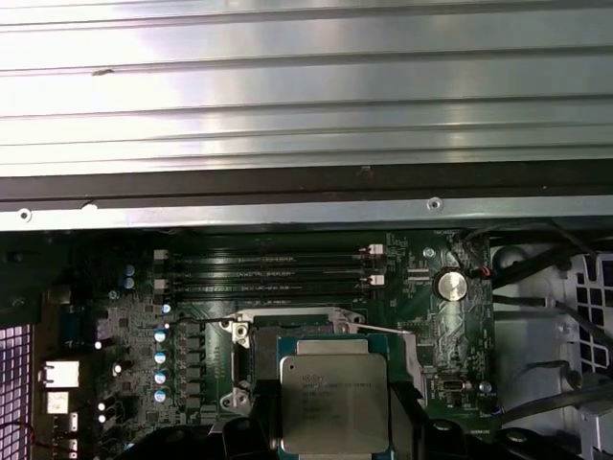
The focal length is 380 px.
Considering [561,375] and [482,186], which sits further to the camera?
[561,375]

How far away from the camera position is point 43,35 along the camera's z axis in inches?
12.48

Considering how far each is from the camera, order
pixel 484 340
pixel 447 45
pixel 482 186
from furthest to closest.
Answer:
1. pixel 447 45
2. pixel 484 340
3. pixel 482 186

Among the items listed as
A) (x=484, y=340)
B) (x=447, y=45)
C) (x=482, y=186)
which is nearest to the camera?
(x=482, y=186)

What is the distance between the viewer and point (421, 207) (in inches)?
4.87

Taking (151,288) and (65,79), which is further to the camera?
(65,79)

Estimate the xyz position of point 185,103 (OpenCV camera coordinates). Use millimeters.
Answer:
(-98, -108, 310)

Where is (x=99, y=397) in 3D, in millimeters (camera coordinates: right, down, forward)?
(-147, 115, 268)

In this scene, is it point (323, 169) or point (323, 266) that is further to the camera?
point (323, 266)

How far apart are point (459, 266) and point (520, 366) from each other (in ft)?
0.294

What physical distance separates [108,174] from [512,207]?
0.134 m

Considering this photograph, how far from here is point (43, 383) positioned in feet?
0.795

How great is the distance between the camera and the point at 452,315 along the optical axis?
0.876ft

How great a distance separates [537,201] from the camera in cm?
12.2

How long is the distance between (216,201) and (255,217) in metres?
0.014

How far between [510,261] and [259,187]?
0.235m

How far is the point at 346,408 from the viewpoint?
15.0 cm

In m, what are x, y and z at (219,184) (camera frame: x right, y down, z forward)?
(-0.028, -0.017, 0.125)

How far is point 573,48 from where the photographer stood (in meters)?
0.301

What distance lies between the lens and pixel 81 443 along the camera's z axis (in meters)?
0.258

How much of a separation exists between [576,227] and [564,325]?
74 millimetres

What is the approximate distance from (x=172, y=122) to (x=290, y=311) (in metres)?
0.182

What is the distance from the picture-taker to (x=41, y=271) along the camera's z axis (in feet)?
0.781
